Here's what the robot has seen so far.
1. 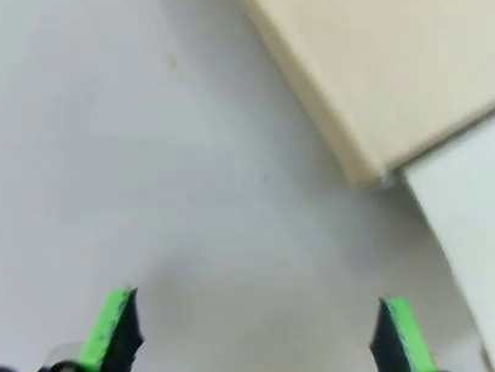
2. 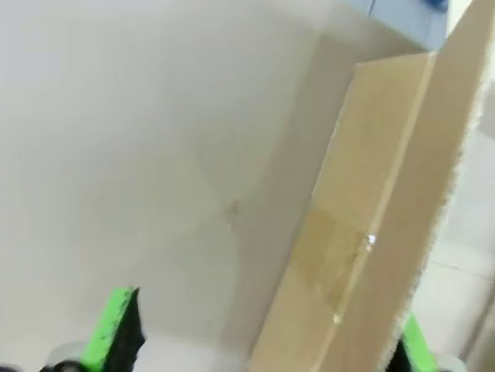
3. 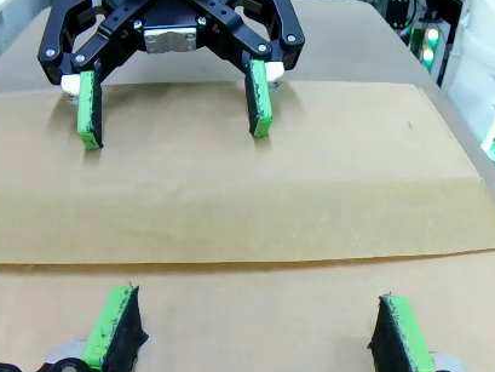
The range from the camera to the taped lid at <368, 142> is 0.236 m.
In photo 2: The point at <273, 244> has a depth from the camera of 0.326 m.
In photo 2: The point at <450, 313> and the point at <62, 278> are 0.341 m apart.
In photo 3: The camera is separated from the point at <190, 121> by 0.247 m.
